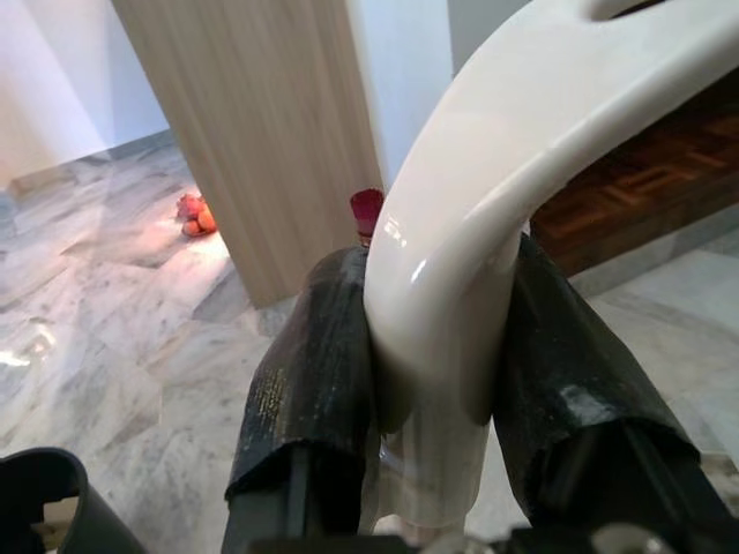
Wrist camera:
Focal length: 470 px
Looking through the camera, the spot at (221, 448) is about 0.985 meters away.
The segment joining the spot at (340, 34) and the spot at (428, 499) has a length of 1.091 meters.
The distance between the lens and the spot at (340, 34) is 1.026 meters.
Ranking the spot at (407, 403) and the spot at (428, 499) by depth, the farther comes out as the spot at (428, 499).
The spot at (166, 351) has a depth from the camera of 1.269 meters.
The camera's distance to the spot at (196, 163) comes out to 1.064 meters.
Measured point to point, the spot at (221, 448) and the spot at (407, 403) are 1.036 meters apart.
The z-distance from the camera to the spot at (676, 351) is 0.950 meters.
